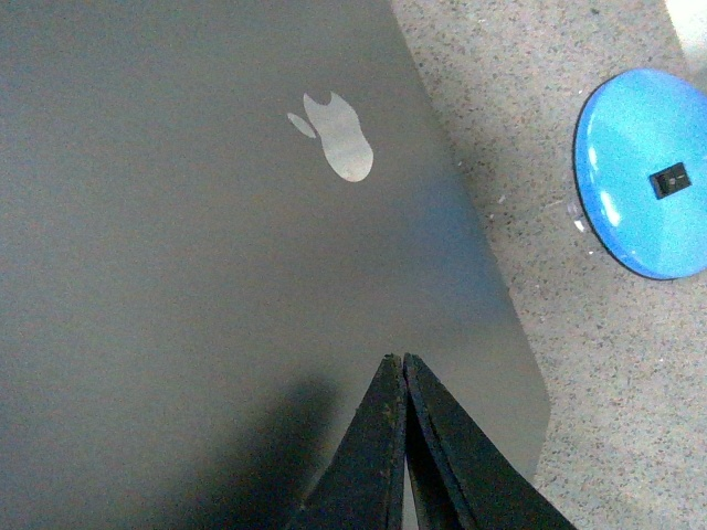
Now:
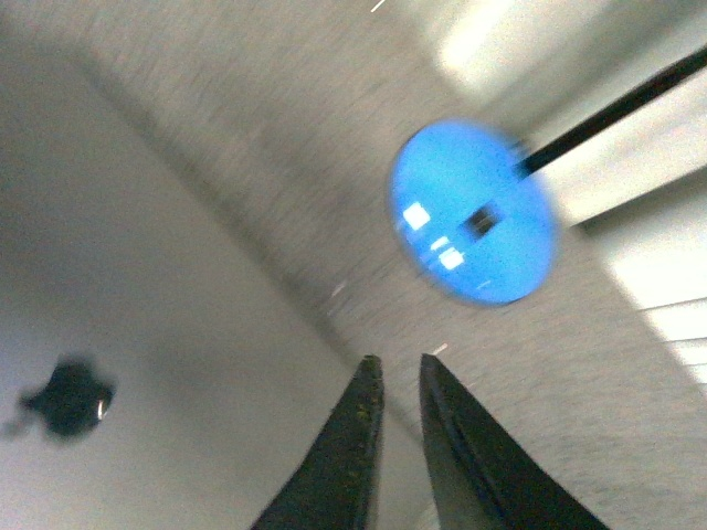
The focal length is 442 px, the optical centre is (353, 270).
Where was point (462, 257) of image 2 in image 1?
[625, 216]
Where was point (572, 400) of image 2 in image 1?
[679, 401]
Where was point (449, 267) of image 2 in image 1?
[607, 221]
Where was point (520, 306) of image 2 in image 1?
[659, 290]
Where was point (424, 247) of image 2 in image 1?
[589, 193]
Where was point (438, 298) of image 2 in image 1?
[583, 248]
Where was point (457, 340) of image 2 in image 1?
[588, 296]
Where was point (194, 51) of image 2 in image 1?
out of view
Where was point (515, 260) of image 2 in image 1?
[676, 239]
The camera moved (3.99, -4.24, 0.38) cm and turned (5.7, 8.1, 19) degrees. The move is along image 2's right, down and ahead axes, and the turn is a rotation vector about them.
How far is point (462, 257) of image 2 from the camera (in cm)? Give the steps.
In image 1: (625, 216)
Lens distortion: small
With the camera's turn undone = (625, 216) rotated by (-5.7, -8.1, -19) degrees = (521, 193)
Disparity in y = 193 - 257 = -64 px
Pixels from centre = 193 - 270 = -77 px
Depth = (focal length * move down - pixels from centre * move ahead) / disparity = (442 * (-4.24) - (-77) * 0.38) / (-64) = (-1874.08 - (-29.26)) / (-64) = -1844.82 / (-64) = 28.8 cm
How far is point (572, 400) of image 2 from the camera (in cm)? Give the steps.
In image 1: (679, 401)
Lens distortion: small
With the camera's turn undone = (679, 401) rotated by (-5.7, -8.1, -19) degrees = (626, 338)
Disparity in y = 338 - 400 = -62 px
Pixels from centre = 338 - 270 = 68 px
Depth = (focal length * move down - pixels from centre * move ahead) / disparity = (442 * (-4.24) - 68 * 0.38) / (-62) = (-1874.08 - 25.84) / (-62) = -1899.92 / (-62) = 30.6 cm
